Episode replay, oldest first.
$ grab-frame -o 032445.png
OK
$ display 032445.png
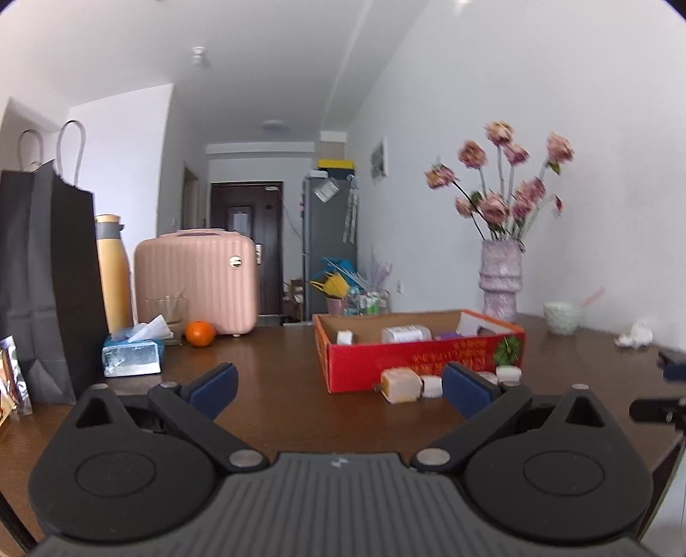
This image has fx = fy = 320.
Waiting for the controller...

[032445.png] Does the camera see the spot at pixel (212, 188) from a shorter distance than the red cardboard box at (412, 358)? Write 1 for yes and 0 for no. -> 0
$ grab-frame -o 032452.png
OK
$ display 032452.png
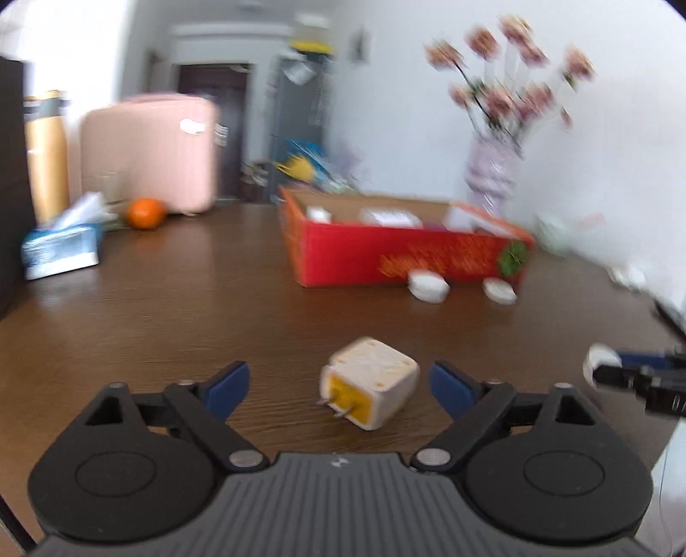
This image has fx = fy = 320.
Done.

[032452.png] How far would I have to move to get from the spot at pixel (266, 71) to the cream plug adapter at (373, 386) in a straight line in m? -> 4.933
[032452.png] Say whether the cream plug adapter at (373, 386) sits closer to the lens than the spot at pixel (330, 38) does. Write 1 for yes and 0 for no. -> 1
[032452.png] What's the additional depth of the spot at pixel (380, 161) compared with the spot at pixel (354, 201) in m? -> 1.321
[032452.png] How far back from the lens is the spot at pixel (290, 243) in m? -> 0.405
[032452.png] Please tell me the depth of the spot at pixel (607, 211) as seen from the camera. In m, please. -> 0.576
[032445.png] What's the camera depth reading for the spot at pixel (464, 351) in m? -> 0.430
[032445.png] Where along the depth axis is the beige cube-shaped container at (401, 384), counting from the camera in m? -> 0.378
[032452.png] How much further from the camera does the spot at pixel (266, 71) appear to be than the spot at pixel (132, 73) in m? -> 1.817
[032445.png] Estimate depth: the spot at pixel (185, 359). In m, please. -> 0.525
